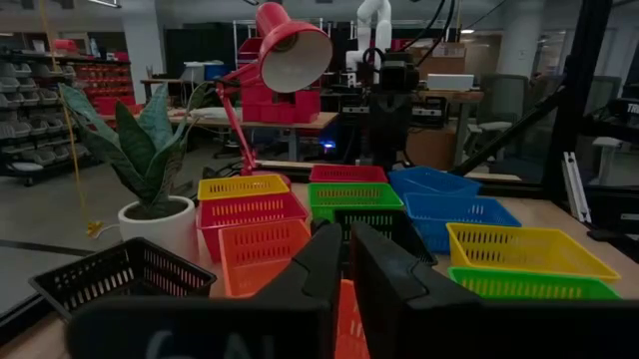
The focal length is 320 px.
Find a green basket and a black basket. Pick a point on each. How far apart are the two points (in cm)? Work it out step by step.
Green basket: at (331, 195), depth ≈ 65.9 cm
Black basket: at (134, 268), depth ≈ 43.0 cm
Offset in the image plane ≈ 28.6 cm
Depth offset = 65.9 - 43.0 = 22.9 cm
Straight-line distance = √(offset in the image plane² + depth offset²) = √(28.6² + 22.9²) = 36.6 cm
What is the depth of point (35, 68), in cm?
363.8
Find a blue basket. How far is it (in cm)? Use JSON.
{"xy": [433, 209], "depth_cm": 63.7}
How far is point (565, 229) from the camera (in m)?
0.623
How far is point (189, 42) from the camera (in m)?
4.308
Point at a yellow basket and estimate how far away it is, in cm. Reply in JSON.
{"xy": [489, 247], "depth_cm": 45.3}
